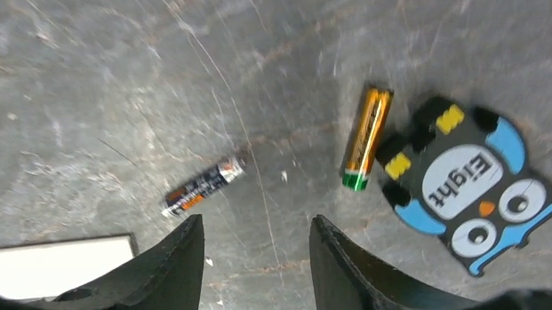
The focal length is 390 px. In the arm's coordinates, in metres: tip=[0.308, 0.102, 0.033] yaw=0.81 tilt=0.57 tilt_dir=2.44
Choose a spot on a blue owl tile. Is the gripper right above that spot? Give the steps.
Blue owl tile: pixel (466, 191)
Where the gripper would land: (259, 197)
Offset right in the picture ≈ 0.080 m
Offset up in the picture ≈ 0.011 m
Picture right, in the arm's axes = (cos(yaw), sin(yaw)) = (cos(0.81), sin(0.81)) = (0.689, 0.724)
Picture up, in the arm's axes = (-sin(yaw), cos(yaw)) = (-0.724, 0.689)
Move = offset right × picture right + offset up × picture up = 0.080 × (0.689, 0.724) + 0.011 × (-0.724, 0.689) = (0.047, 0.065) m
Goal = tip + move = (0.308, 0.102) + (0.047, 0.065) = (0.355, 0.167) m
Length of the move = √(0.047² + 0.065²) = 0.080 m
Lined up (within 0.02 m)? 0.080 ≥ 0.02, so no
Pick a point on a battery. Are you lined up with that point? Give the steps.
Battery: pixel (217, 177)
Where the gripper would land: (259, 197)
Offset right in the picture ≈ -0.020 m
Offset up in the picture ≈ 0.010 m
Picture right, in the arm's axes = (cos(yaw), sin(yaw)) = (cos(0.81), sin(0.81)) = (0.689, 0.724)
Picture up, in the arm's axes = (-sin(yaw), cos(yaw)) = (-0.724, 0.689)
Move = offset right × picture right + offset up × picture up = -0.020 × (0.689, 0.724) + 0.010 × (-0.724, 0.689) = (-0.021, -0.008) m
Goal = tip + move = (0.308, 0.102) + (-0.021, -0.008) = (0.287, 0.094) m
Length of the move = √((-0.021)² + (-0.008)²) = 0.022 m
Lined up (within 0.02 m)? 0.022 ≥ 0.02, so no
